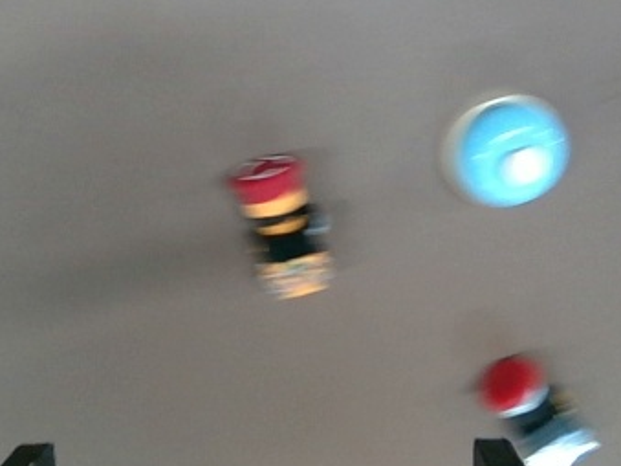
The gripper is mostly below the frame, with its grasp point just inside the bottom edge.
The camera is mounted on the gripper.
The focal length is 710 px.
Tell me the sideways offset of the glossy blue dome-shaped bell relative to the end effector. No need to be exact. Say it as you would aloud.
Right by twelve centimetres.
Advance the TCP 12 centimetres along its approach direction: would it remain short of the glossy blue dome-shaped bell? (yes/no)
Yes.
